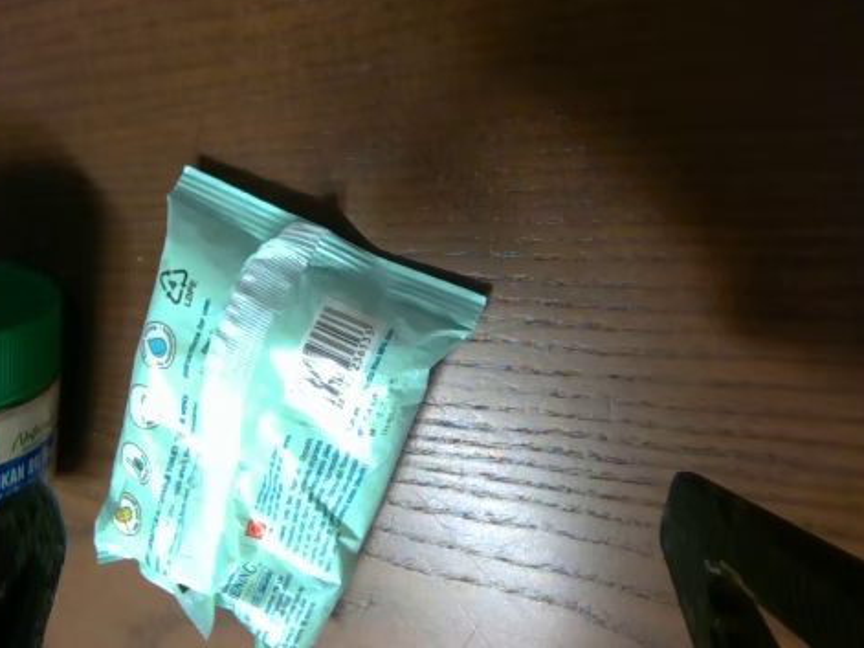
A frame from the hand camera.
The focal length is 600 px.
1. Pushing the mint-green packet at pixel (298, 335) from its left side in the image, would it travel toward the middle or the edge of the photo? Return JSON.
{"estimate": "the middle"}
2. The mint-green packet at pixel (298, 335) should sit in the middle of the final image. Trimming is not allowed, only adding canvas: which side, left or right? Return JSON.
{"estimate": "left"}
